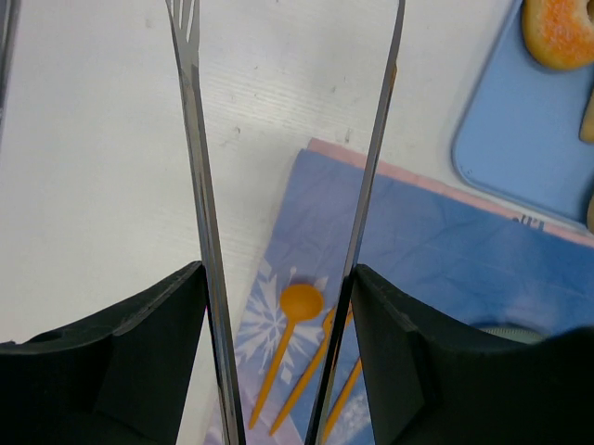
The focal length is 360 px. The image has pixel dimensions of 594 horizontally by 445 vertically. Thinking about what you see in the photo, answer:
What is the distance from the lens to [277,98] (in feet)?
1.021

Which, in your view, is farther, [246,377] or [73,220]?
[246,377]

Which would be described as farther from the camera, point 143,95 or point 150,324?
point 143,95

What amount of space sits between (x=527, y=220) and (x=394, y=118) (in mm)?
162

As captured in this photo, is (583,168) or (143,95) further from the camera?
(583,168)

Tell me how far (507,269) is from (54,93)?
1.450 ft

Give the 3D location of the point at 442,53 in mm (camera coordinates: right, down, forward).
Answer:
(127, -149, 307)

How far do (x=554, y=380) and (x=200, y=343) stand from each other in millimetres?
354

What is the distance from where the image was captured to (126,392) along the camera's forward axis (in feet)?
0.261

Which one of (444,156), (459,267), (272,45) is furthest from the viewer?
(459,267)

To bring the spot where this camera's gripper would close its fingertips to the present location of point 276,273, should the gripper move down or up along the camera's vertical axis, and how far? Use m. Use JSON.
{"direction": "down", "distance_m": 0.025}

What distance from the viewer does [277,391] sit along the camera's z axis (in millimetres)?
371

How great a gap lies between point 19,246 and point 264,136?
0.819 feet

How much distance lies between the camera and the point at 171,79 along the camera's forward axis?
1.001ft

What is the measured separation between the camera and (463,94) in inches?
12.37

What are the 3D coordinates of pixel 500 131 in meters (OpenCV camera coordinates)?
(0.186, -0.087, 0.322)

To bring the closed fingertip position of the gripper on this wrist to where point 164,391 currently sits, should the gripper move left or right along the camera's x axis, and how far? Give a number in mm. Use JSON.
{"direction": "left", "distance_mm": 31}

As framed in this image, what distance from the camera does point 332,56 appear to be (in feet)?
1.000

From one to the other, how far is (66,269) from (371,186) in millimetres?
296

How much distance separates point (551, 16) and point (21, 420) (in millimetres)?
378

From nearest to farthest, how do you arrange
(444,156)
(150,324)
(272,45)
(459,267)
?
(150,324) → (272,45) → (444,156) → (459,267)

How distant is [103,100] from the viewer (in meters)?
0.307

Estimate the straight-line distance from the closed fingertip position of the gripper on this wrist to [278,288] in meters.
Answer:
0.201

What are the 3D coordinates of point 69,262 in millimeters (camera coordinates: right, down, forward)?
(-211, 33, 338)

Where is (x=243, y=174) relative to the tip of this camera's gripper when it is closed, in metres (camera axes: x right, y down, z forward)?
(-0.039, -0.065, 0.175)

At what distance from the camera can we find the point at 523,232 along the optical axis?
342 millimetres

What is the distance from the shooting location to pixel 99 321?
0.086 meters
